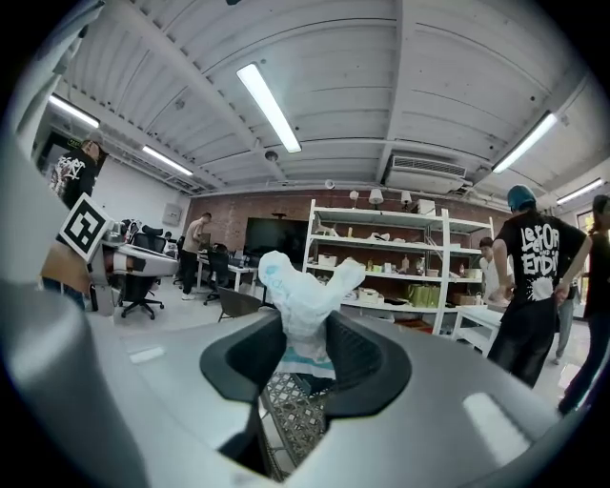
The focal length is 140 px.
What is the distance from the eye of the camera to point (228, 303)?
133.2cm

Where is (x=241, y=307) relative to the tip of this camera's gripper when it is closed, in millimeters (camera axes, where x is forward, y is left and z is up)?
(1215, 663, -629)

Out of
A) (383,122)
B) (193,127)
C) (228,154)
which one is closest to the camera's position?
(383,122)

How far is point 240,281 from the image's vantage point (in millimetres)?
2838

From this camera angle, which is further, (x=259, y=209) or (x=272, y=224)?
(x=259, y=209)

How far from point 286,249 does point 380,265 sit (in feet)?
5.226

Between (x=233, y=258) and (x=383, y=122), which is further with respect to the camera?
(x=233, y=258)

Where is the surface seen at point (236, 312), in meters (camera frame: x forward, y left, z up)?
(1.334, 0.738, -0.751)

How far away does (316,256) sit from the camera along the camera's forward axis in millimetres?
2547

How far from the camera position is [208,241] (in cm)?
300.5

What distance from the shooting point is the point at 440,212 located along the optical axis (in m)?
2.053

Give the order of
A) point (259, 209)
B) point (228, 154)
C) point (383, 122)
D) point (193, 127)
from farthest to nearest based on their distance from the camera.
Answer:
point (259, 209), point (228, 154), point (193, 127), point (383, 122)

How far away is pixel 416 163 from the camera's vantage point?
1.645m

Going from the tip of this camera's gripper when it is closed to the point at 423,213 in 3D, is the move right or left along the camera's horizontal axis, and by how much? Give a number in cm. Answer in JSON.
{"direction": "right", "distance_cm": 164.6}

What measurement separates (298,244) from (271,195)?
154.0 cm

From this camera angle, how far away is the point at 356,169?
2.498m

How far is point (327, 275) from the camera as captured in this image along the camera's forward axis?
246.2cm

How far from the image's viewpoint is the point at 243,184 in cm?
357.8

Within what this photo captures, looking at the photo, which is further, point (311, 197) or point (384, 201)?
point (311, 197)

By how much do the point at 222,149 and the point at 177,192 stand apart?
324.2 centimetres

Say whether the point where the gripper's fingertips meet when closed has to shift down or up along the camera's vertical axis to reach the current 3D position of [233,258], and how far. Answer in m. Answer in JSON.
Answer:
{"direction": "down", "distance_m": 0.303}

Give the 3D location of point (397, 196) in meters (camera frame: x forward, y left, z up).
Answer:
(2.352, -1.674, 0.810)

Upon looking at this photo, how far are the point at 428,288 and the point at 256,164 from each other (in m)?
3.677

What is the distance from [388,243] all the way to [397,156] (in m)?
1.241

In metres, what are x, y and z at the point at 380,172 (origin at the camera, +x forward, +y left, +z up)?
(2.171, -1.250, 1.152)

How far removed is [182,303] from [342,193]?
3.523 meters

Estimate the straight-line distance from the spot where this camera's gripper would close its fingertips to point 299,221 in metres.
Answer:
2.225
